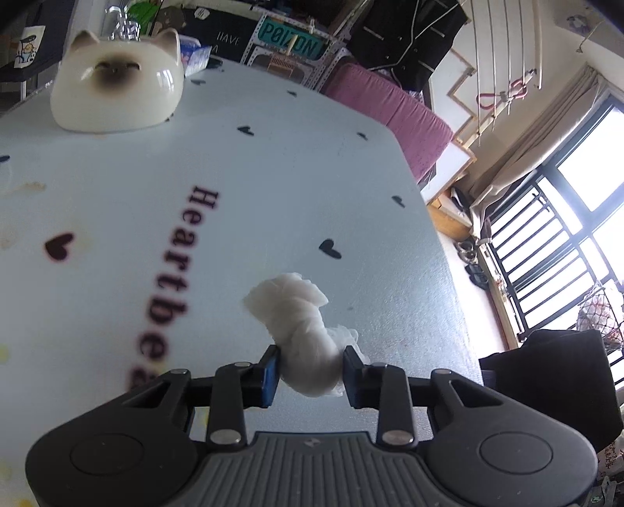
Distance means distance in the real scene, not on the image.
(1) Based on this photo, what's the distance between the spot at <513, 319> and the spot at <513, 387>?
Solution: About 142 cm, straight-line.
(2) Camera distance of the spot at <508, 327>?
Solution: Maybe 187 cm.
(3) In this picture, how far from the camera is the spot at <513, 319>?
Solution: Approximately 189 cm.
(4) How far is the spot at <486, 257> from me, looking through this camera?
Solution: Somewhere near 218 cm.
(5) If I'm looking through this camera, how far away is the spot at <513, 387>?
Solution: Around 79 cm.
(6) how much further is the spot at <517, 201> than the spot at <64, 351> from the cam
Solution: Roughly 187 cm.
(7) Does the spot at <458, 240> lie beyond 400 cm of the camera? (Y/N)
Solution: N
